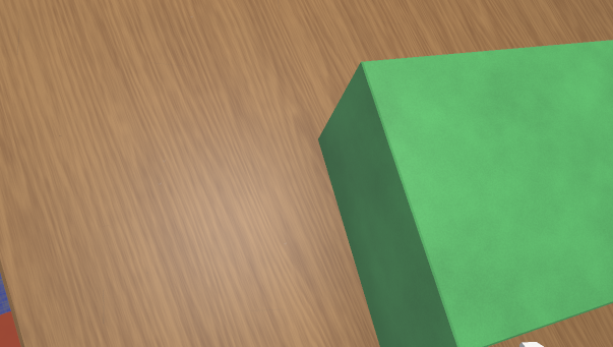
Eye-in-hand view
**Question:** Does the point at (401, 133) lie farther from the camera than the point at (83, 152)? True or false?
**Answer:** False.

**Question:** Does the box located at (532, 187) lie farther from the camera than the point at (174, 76)? True or false?
**Answer:** False.

**Question:** Does the point at (523, 60) lie farther from the camera than the point at (241, 123)? True or false?
**Answer:** False.

**Question:** Does the point at (468, 89) lie farther from the camera than the point at (290, 101)? True or false?
**Answer:** False.

**Question:** how far is it the box located at (532, 187) to the point at (83, 152)
No need to be exact.
**Answer:** ~10 inches.

**Question:** If I drew a straight line from the point at (401, 133) to the point at (174, 76), how long would it be? No need to be exact.
**Answer:** ~6 inches.

**Question:** How far from the point at (468, 89) is the point at (523, 60)? No need to be exact.
**Answer:** ~2 inches.

